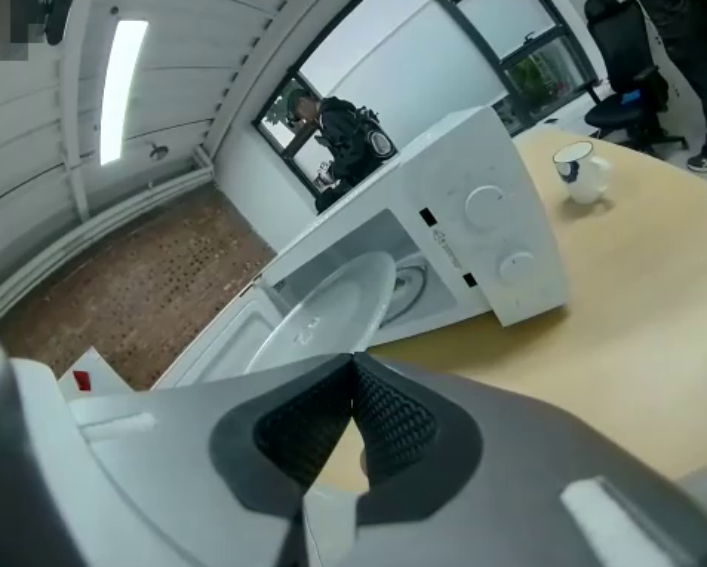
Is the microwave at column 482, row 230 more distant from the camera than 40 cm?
no

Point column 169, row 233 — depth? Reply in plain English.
252.0 cm, roughly.

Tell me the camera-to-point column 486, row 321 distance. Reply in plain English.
Point column 486, row 321 sits about 29.8 cm away.

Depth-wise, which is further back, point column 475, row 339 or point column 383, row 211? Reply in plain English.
Point column 475, row 339 is farther.

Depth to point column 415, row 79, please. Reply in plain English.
165.6 cm, roughly.

